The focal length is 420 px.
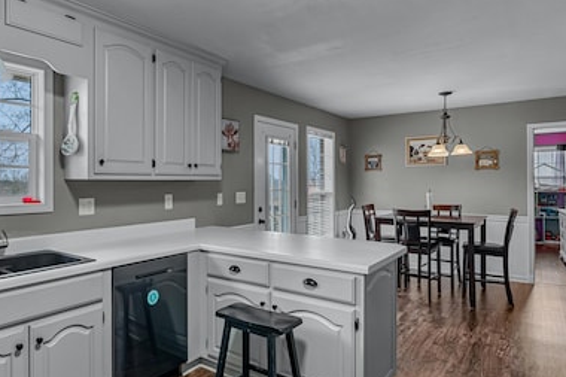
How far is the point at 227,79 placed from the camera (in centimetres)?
404

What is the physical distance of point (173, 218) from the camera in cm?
333

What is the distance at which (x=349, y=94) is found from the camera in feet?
16.5

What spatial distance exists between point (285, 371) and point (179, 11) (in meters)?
2.21

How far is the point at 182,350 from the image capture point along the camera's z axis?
2529 millimetres

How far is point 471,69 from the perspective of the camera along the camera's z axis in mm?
4112

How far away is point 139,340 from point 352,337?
1.13 meters

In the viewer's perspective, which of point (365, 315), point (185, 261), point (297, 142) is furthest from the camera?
point (297, 142)

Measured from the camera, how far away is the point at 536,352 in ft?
11.1

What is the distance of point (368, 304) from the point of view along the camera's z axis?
218 centimetres

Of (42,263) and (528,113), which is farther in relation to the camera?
(528,113)

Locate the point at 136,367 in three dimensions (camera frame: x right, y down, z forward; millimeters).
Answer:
(-817, 984, 2225)

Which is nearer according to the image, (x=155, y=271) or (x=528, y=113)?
(x=155, y=271)

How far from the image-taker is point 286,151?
16.7 ft

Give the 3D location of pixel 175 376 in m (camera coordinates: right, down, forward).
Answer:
(-0.69, 1.17, 2.56)

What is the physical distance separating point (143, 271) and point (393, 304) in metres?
1.45

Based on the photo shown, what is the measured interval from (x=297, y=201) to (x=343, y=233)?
164cm

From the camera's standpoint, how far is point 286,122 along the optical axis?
16.6ft

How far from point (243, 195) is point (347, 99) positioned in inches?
77.8

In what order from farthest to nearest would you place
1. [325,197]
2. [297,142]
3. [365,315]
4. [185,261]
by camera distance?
[325,197] > [297,142] > [185,261] > [365,315]

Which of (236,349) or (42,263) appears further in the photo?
(236,349)

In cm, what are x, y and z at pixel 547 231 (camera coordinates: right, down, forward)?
(494, 80, 883)

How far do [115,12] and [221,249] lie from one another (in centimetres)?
161
